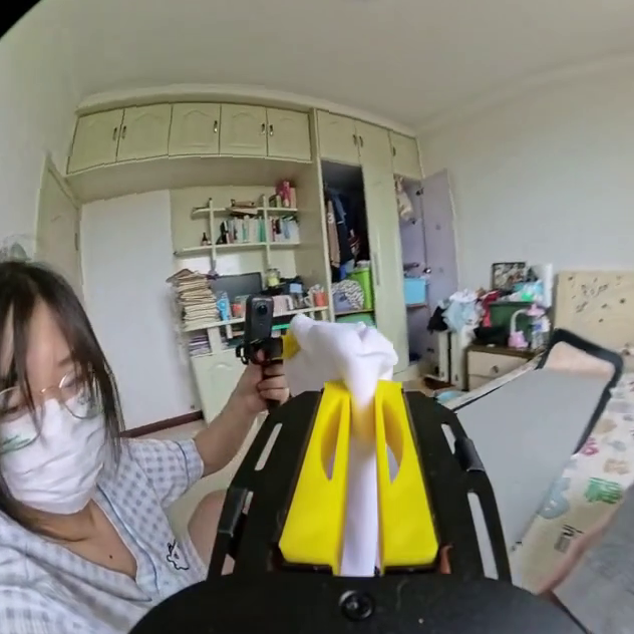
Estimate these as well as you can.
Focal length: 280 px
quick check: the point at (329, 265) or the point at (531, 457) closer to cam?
The point at (531, 457)

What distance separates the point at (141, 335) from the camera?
2.65 m

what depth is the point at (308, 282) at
3.08 m

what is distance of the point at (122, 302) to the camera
2.59 m

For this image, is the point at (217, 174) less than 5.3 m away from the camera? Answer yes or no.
Yes

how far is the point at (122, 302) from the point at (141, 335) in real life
0.39 m

